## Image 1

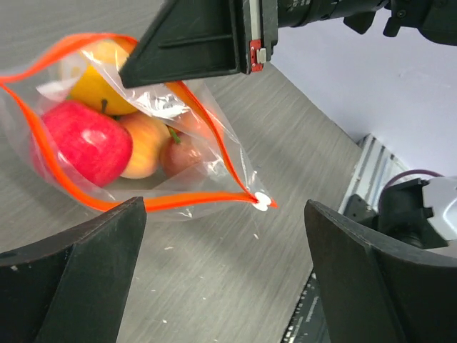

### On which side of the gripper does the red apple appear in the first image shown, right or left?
left

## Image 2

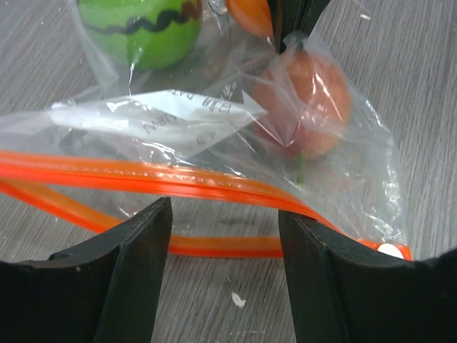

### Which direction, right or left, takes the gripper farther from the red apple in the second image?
left

